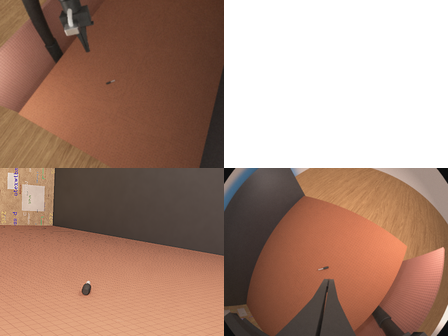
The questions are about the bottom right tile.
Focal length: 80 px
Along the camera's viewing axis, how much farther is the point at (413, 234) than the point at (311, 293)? 78.3 centimetres
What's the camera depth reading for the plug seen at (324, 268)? 41.8 centimetres
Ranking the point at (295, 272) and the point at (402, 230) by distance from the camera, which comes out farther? the point at (402, 230)
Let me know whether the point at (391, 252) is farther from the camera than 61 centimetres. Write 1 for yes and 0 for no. 0
